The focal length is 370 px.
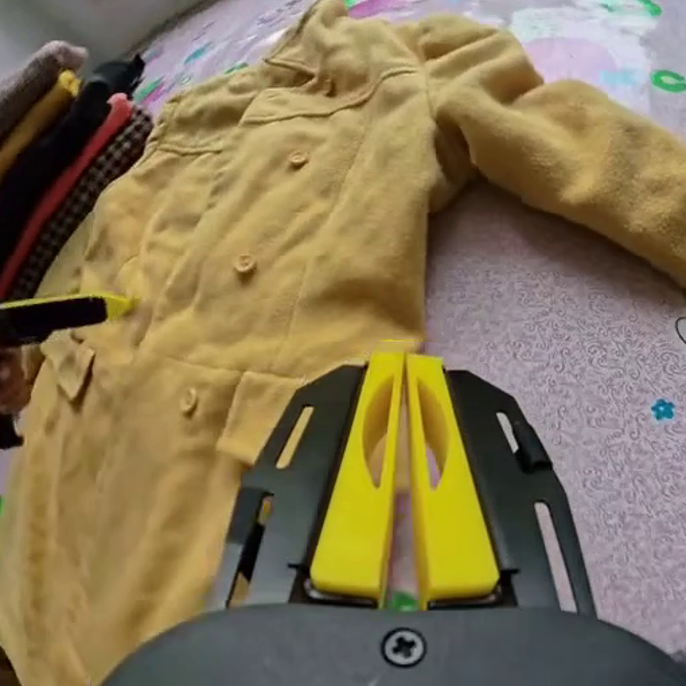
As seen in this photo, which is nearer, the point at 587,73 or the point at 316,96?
the point at 587,73

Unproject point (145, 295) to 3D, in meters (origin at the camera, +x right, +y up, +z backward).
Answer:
(-0.234, 0.056, -0.415)

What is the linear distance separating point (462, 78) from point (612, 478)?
0.328m

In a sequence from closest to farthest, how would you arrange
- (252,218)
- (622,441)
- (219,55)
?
(622,441)
(252,218)
(219,55)

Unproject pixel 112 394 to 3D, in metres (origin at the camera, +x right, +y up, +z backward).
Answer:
(-0.261, -0.055, -0.381)

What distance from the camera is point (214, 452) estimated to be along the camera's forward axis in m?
0.295

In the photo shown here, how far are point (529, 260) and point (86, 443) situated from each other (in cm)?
50.3

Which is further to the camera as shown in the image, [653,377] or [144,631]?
[144,631]

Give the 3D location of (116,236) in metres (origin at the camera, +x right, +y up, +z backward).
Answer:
(-0.320, 0.148, -0.469)

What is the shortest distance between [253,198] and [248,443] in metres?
0.257

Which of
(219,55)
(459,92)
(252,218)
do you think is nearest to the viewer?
(459,92)

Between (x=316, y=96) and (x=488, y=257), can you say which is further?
(x=316, y=96)

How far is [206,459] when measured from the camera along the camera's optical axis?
29.7cm

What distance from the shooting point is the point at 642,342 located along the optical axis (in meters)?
0.197

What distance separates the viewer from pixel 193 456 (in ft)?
0.988

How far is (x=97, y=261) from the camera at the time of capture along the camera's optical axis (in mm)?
483

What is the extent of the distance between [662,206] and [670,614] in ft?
0.859

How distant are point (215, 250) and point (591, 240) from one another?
34.5cm

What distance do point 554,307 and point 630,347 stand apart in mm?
60

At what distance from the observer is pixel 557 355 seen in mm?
223

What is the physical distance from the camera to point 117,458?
0.344m

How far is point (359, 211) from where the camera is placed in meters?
0.287

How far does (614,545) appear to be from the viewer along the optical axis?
0.166 metres
